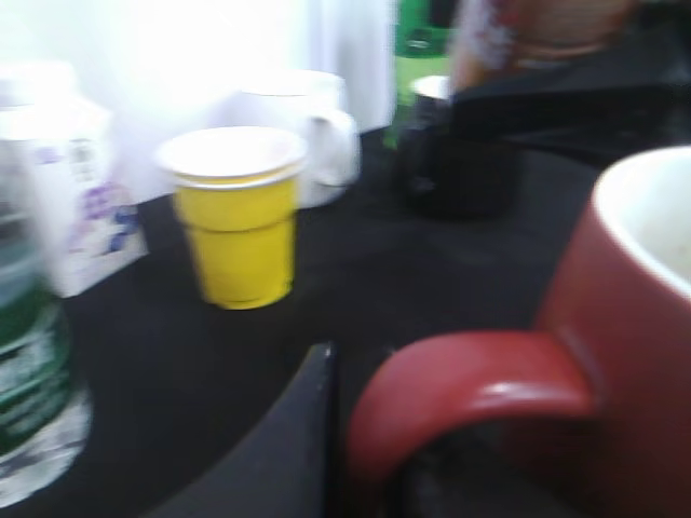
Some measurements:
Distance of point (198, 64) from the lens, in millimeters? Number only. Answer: 421
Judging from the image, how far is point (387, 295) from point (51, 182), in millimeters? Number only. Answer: 186
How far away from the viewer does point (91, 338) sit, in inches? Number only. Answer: 10.6
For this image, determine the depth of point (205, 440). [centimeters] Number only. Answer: 21.0
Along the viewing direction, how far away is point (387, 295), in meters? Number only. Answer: 0.297
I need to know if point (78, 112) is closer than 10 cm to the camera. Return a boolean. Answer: false
